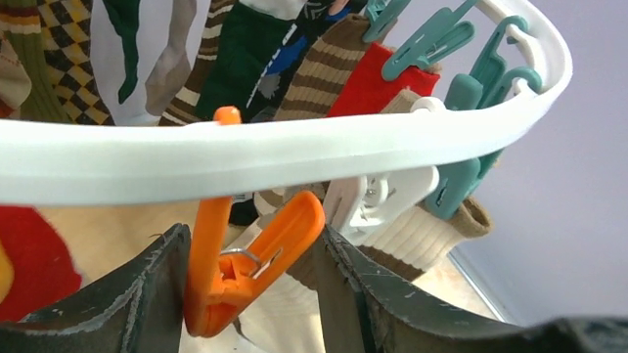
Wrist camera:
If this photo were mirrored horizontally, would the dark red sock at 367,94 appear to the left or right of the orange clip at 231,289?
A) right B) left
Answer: B)
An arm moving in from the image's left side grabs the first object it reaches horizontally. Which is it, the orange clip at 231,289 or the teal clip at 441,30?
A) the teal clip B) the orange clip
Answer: B)
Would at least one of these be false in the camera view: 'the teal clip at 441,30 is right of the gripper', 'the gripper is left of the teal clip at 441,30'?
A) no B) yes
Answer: A)
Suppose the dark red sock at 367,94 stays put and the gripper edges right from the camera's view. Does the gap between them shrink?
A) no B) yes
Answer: B)
